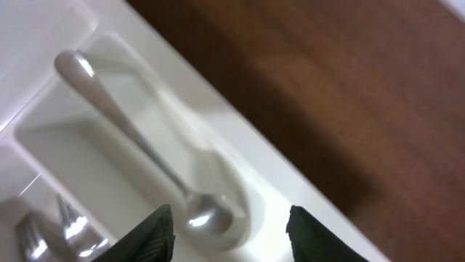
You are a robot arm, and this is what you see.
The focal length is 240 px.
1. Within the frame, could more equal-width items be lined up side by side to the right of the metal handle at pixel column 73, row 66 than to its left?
yes
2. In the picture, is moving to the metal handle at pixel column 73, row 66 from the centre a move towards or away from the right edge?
away from
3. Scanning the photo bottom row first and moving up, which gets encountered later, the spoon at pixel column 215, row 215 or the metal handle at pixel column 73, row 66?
the metal handle
